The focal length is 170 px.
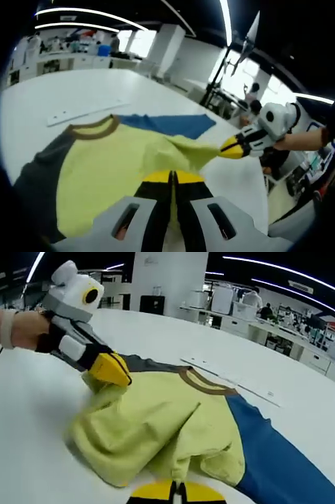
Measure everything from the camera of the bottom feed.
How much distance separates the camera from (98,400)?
8.22 inches

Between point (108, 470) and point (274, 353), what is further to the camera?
point (274, 353)

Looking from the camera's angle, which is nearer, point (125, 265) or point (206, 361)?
point (206, 361)

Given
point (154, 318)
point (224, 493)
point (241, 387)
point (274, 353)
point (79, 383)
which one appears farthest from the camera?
point (154, 318)

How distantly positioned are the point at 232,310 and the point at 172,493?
2525 mm

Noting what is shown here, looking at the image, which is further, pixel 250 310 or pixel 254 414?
pixel 250 310

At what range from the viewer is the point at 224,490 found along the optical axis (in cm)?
15.4

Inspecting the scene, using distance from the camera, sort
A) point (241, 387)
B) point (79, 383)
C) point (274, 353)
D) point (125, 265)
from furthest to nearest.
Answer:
point (125, 265)
point (274, 353)
point (241, 387)
point (79, 383)

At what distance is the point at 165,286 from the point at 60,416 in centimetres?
280.8

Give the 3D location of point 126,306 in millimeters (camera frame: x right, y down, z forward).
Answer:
(-894, -1556, 3420)

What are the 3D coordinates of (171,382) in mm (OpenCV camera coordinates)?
(8, 9, 346)

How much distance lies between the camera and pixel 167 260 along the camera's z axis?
2.39 meters

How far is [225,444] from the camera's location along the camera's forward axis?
203 millimetres

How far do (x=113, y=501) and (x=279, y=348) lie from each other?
490.7 cm

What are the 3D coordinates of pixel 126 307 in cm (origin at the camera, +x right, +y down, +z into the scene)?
(-89.5, -154.0, 342.9)

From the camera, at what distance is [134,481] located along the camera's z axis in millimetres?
155

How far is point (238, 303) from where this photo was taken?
2024 mm

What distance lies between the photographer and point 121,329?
75.9 cm

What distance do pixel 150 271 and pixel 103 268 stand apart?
12.480 ft

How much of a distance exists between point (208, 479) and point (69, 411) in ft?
0.77

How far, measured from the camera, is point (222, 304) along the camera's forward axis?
2.18 meters

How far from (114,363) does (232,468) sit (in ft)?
0.61

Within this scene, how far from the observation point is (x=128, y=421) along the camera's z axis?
0.601 ft
